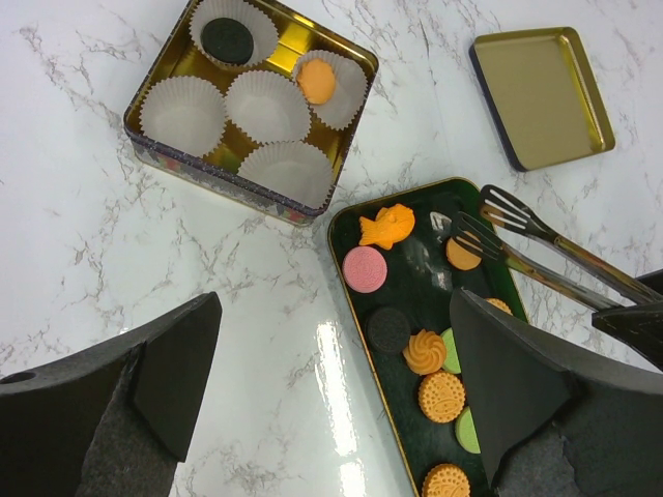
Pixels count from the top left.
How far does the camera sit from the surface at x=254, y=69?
14.2 inches
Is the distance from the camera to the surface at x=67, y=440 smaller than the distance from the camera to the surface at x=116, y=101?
Yep
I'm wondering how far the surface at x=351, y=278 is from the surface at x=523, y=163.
10.5 inches
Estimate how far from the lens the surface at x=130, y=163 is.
13.6 inches
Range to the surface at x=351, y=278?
14.9 inches
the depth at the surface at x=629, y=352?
19.3 inches
